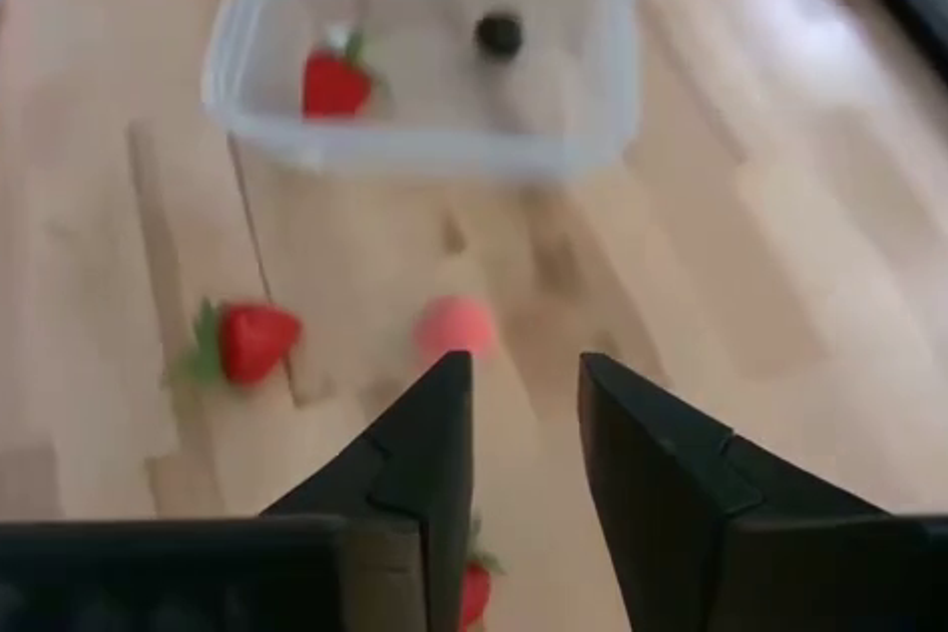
What lateral and vertical jog brings the TCP onto the line toward the dark round berry at (498,35)?
a: left: 0.2 centimetres and up: 5.1 centimetres
b: left: 0.2 centimetres and down: 5.1 centimetres
a
Estimate the straight-line distance from the gripper tips to the red strawberry at (333,79).
a: 21.9 centimetres
b: 38.5 centimetres
a
Along the gripper's pointing direction, how far is the fingertip plane from the dark round berry at (498,35)?
a: 45.9 centimetres
b: 23.8 centimetres
c: 169.7 centimetres
d: 88.2 centimetres
b
